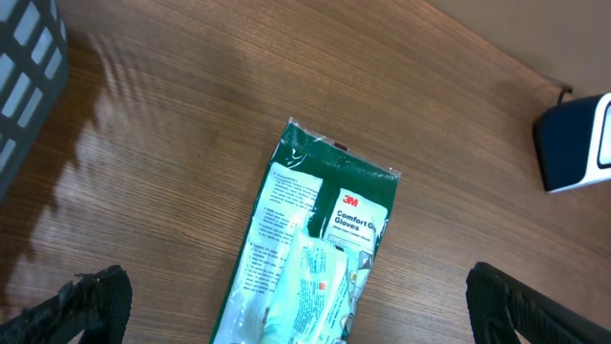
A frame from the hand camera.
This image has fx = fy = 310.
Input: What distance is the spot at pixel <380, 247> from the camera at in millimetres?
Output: The depth of the spot at pixel <380, 247> is 329 millimetres.
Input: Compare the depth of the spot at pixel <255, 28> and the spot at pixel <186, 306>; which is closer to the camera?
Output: From the camera's viewpoint, the closer of the spot at pixel <255, 28> and the spot at pixel <186, 306> is the spot at pixel <186, 306>.
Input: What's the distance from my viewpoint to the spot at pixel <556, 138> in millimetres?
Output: The distance between the lens and the spot at pixel <556, 138> is 414 millimetres.
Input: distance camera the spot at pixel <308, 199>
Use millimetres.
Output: The distance from the camera to the spot at pixel <308, 199> is 296 millimetres.
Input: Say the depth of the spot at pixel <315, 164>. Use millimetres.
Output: Relative to the camera, the spot at pixel <315, 164> sits at a depth of 305 millimetres.
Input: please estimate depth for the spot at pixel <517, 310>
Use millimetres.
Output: The camera sees the spot at pixel <517, 310> at a depth of 75 millimetres.
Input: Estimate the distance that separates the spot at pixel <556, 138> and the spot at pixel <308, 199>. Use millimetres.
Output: Measured point to point, the spot at pixel <556, 138> and the spot at pixel <308, 199> are 363 millimetres apart.
